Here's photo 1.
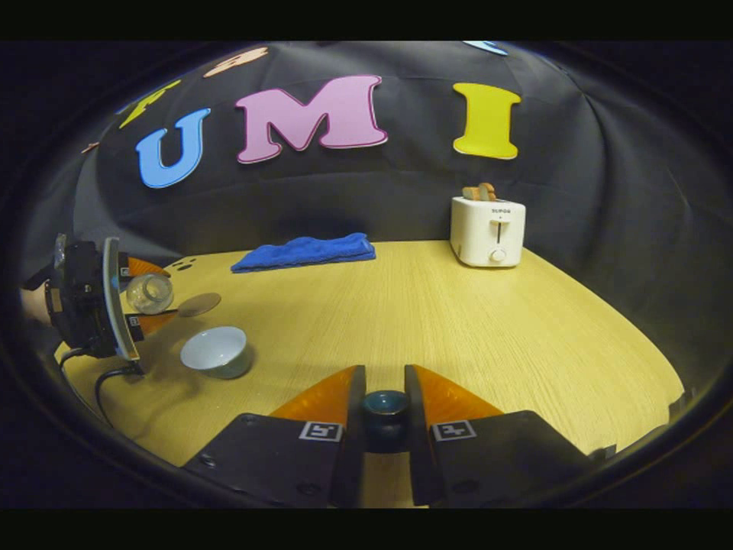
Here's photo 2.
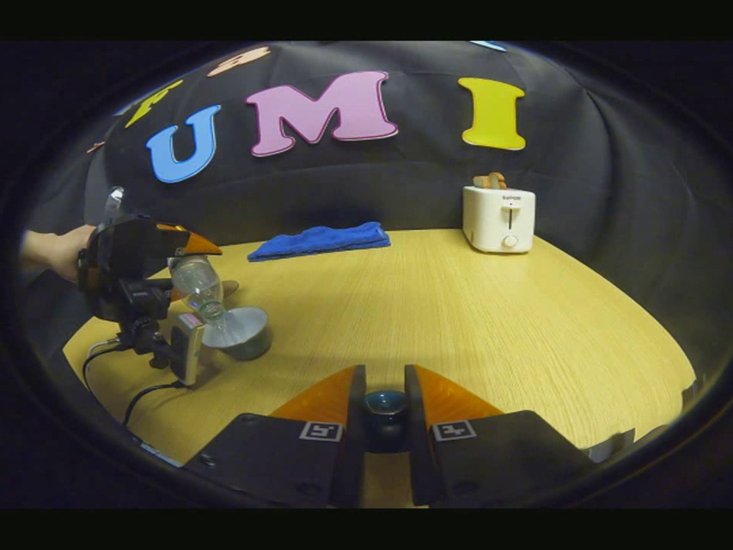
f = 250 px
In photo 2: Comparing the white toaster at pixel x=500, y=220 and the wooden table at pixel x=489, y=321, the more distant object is the white toaster.
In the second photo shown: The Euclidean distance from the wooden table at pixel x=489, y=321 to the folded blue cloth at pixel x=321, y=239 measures 45.3 cm.
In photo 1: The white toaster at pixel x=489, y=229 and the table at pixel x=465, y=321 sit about 22.3 cm from each other.
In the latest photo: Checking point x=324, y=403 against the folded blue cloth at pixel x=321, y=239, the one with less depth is point x=324, y=403.
